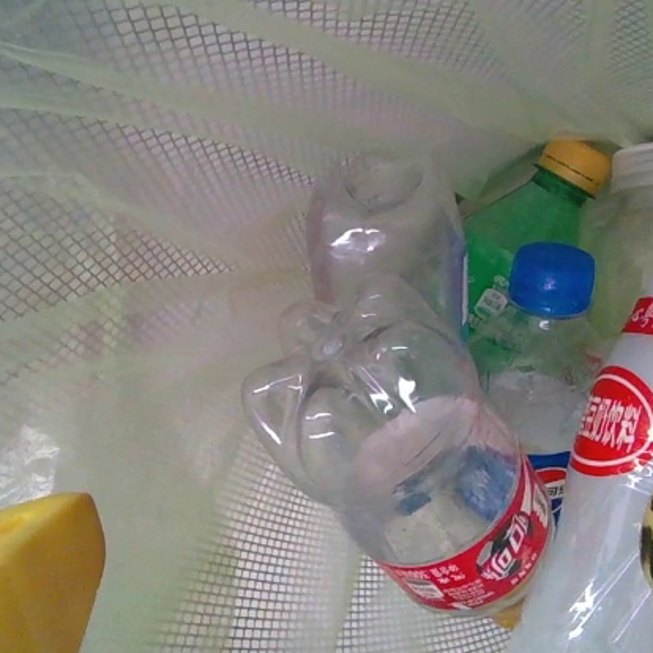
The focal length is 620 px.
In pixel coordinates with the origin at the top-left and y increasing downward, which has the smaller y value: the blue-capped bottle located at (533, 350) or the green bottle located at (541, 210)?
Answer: The green bottle
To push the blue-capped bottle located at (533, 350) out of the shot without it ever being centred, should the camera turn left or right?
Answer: Left
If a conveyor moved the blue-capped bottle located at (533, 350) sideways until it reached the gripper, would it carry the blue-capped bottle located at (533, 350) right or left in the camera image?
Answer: Left
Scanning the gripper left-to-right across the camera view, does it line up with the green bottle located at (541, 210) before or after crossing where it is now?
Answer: After
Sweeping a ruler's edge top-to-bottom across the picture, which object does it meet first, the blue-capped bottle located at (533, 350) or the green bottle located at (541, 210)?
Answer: The green bottle
